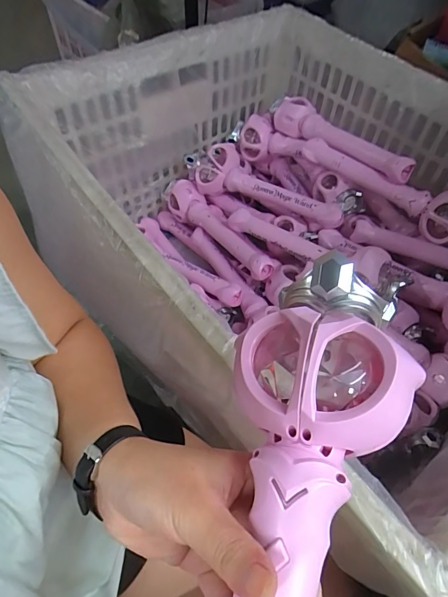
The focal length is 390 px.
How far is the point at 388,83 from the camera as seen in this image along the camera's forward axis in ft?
2.444

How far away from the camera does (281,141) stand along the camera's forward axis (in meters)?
0.858

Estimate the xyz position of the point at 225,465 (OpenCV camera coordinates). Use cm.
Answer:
(0.1, 9.3, 22.0)

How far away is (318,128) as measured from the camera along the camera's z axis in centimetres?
81.8

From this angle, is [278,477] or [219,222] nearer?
[278,477]

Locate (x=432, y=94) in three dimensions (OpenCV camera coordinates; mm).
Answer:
(362, -355, 685)

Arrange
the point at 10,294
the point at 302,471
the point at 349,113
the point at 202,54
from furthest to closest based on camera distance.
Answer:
the point at 349,113 > the point at 202,54 > the point at 302,471 > the point at 10,294

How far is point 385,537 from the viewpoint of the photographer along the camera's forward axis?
28.2 centimetres

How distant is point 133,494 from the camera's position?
0.205m

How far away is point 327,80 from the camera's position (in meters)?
0.836

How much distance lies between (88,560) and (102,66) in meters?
0.672

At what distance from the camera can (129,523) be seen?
8.48 inches

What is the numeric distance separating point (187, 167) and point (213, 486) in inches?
30.69

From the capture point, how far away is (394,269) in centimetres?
71.1

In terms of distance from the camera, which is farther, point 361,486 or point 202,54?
point 202,54

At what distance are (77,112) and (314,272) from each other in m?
0.614

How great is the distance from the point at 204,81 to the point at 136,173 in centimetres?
22.9

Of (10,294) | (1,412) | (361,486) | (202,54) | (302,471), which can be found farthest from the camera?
(202,54)

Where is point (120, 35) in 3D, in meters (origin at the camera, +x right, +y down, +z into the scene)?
(-0.296, -0.750, 1.122)

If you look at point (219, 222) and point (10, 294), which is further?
point (219, 222)

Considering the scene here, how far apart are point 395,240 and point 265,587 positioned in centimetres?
70.1

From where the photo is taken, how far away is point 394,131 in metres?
0.771

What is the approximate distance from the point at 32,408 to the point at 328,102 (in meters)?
0.843
